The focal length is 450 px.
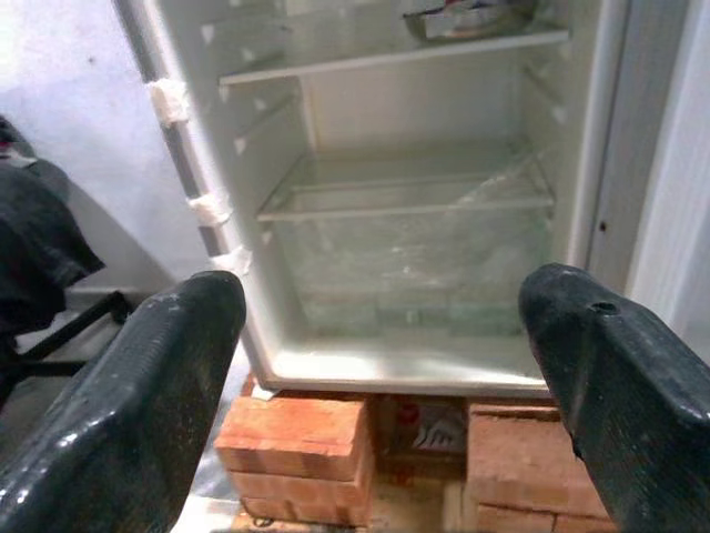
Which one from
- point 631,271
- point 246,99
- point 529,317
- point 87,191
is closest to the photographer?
point 529,317

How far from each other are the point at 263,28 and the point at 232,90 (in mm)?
150

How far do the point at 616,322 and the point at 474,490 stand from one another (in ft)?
1.87

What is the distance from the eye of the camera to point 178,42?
1.513 feet

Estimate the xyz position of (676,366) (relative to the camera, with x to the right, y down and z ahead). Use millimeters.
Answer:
(43, 14, 61)

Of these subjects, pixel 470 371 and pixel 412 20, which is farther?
pixel 470 371

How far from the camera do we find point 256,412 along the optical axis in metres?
0.68

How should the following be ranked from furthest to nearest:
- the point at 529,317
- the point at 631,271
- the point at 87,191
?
the point at 87,191 → the point at 631,271 → the point at 529,317

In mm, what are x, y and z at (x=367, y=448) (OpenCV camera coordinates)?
(18, 276, 688)

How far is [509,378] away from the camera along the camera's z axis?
598mm

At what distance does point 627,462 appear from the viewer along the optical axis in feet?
0.22

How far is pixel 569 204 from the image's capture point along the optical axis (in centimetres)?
45.8

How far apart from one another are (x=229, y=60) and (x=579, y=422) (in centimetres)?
58.0

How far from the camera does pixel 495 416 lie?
1.984 ft

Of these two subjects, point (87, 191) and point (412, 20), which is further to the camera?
point (87, 191)

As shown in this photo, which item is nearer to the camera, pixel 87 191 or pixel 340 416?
pixel 340 416

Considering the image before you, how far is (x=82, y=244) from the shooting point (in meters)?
0.87

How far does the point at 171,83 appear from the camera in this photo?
45.2 cm

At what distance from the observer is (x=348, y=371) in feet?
2.15

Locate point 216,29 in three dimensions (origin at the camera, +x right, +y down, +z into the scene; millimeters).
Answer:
(-163, -278, 526)

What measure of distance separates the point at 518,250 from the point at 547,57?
0.23m

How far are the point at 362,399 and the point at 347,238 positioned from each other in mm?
240

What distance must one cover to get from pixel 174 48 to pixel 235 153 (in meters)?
0.14
